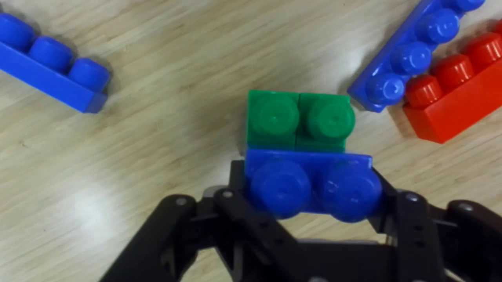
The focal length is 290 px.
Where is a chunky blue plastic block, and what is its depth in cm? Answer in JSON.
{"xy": [35, 61], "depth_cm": 22.1}
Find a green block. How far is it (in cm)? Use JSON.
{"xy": [326, 112], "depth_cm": 16.4}
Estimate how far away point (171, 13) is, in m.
0.241
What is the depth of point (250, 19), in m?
0.247
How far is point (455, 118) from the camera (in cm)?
25.1
